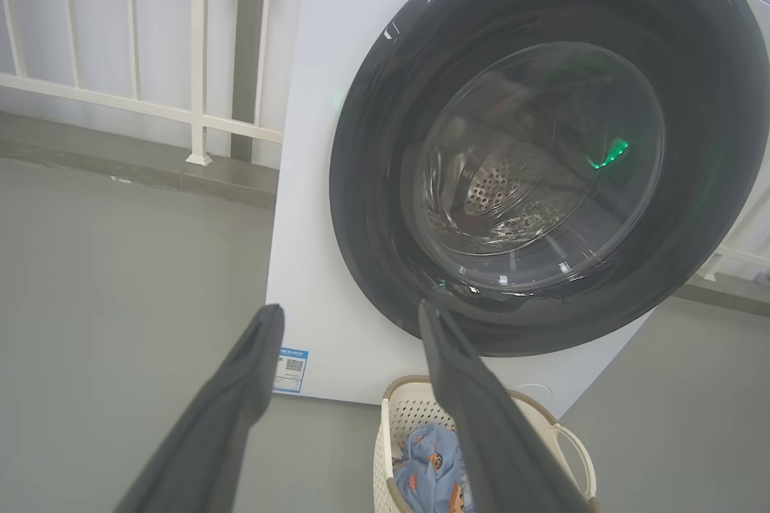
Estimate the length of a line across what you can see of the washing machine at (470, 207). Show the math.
True size ≈ 53.6 cm
Opposite edges: (276, 207), (741, 207)
Size in the image = 741 − 276 = 465 px
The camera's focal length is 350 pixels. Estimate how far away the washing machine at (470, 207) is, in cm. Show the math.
Depth = focal length × true size ÷ size in the image = 350 × 53.6 ÷ 465 = 40.3 cm
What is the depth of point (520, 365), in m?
0.58
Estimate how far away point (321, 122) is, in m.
0.37
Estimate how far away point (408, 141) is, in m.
0.37
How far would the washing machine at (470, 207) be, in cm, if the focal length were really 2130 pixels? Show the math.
Depth = focal length × true size ÷ size in the image = 2130 × 53.6 ÷ 465 = 245.5 cm
